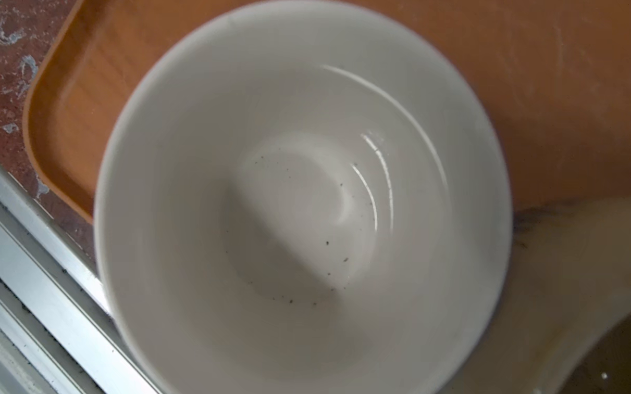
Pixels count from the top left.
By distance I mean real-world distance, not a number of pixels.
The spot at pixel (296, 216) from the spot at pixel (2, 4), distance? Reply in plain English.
Straight-line distance, the spot at pixel (296, 216) to the spot at pixel (2, 4): 18.9 cm.

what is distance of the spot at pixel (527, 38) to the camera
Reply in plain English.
Looking through the camera, the spot at pixel (527, 38) is about 16.7 cm away.

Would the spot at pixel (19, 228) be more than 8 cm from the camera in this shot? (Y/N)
Y.

